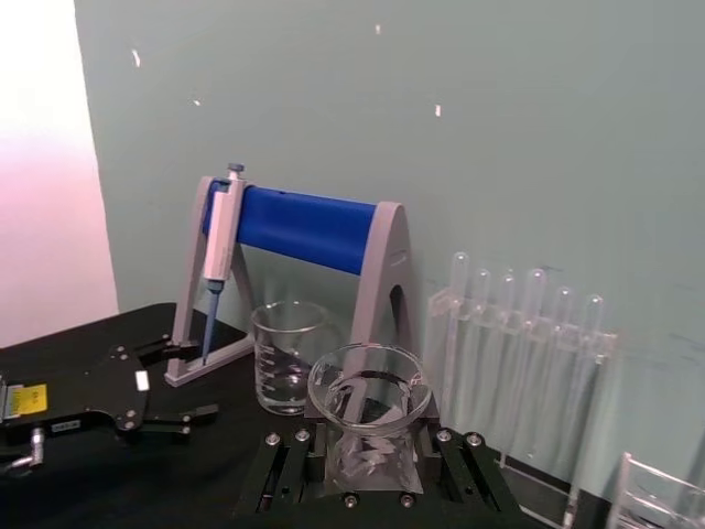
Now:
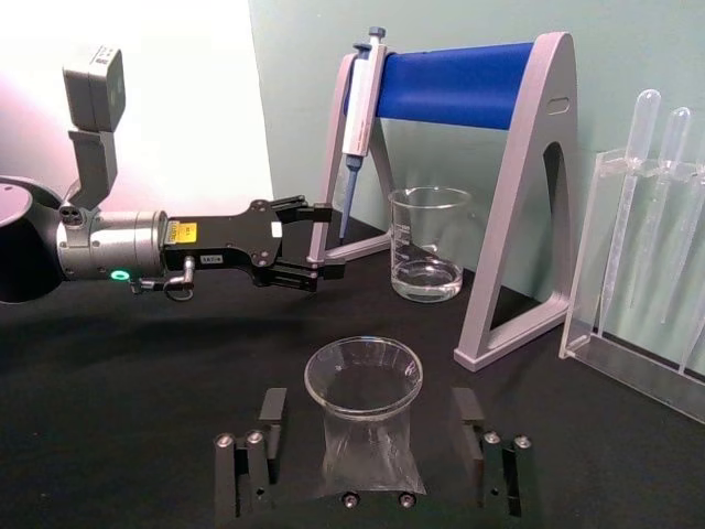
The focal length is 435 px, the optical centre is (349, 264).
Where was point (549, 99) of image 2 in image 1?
[391, 253]
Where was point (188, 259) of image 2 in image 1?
[37, 432]
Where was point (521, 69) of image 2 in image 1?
[367, 226]
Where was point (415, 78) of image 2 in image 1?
[274, 214]
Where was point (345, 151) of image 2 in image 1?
[207, 273]
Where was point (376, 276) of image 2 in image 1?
[241, 388]
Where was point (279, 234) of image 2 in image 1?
[145, 385]
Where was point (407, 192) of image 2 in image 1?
[267, 306]
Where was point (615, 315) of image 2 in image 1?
[452, 419]
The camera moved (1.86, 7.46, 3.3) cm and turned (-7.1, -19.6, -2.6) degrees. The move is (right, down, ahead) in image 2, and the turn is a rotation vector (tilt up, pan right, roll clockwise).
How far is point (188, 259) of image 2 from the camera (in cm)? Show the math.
Same point in image 1: (37, 432)
Lens distortion: small
Without the rotation = (37, 432) rotated by (7.1, 19.6, 2.6) degrees = (226, 343)
Shift in y = 343 - 259 = 84 px
Pixels from centre = 343 - 264 = 79 px
Depth = (focal length * move down - pixels from centre * move ahead) / shift = (435 * 7.46 - 79 * 3.3) / 84 = (3245.1 - 260.7) / 84 = 2984.4 / 84 = 35.5 cm
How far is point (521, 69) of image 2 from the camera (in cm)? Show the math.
Same point in image 1: (367, 226)
Lens distortion: small
Without the rotation = (367, 226) rotated by (7.1, 19.6, 2.6) degrees = (530, 170)
Shift in y = 170 - 69 = 101 px
Pixels from centre = 170 - 264 = -94 px
Depth = (focal length * move down - pixels from centre * move ahead) / shift = (435 * 7.46 - (-94) * 3.3) / 101 = (3245.1 - (-310.2)) / 101 = 3555.3 / 101 = 35.2 cm
